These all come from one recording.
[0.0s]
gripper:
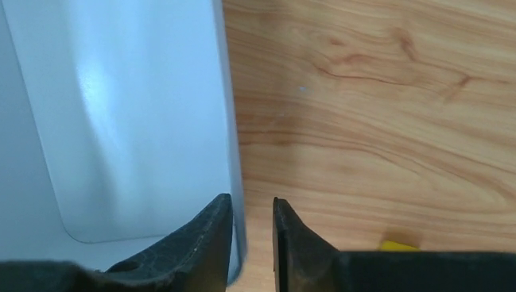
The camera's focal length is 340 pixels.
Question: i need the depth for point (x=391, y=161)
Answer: 0.190 m

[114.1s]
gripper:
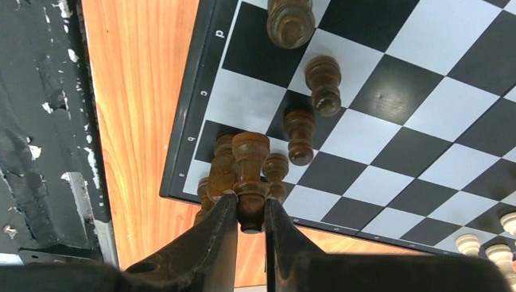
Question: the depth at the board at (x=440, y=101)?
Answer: 0.161 m

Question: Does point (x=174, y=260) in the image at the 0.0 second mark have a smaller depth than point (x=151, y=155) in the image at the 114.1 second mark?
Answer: yes

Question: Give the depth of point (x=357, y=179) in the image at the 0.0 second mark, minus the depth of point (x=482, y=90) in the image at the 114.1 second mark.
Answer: 0.035 m

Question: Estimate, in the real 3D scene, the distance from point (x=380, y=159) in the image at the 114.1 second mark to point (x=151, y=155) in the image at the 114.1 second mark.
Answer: 0.140 m

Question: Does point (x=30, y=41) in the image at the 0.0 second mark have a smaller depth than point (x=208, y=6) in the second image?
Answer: no

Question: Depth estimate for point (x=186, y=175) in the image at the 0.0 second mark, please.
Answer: 0.184 m

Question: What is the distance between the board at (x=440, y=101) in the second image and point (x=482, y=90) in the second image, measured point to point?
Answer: 0.018 m

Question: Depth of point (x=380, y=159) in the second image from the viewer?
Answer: 0.190 m

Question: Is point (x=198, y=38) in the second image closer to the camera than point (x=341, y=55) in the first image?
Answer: yes

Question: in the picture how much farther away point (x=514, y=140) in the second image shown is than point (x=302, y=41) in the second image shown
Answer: 0.081 m

